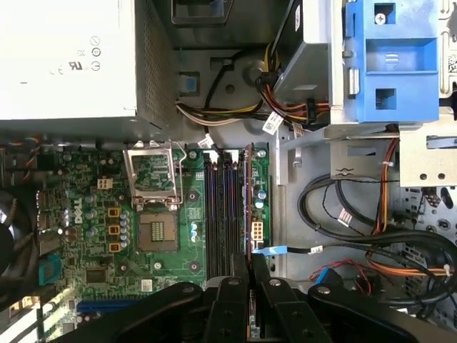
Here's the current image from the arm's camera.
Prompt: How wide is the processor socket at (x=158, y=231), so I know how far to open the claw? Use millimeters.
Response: 40 millimeters

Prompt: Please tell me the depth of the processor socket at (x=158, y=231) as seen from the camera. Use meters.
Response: 0.299 meters

